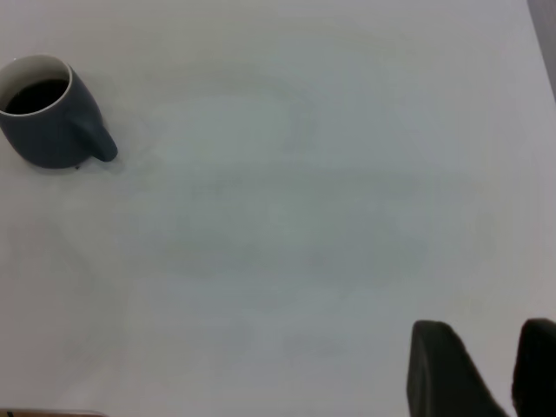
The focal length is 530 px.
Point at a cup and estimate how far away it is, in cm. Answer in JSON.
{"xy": [49, 122], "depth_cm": 48.9}
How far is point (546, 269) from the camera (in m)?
0.494
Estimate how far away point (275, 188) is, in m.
0.533
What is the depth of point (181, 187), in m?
0.531
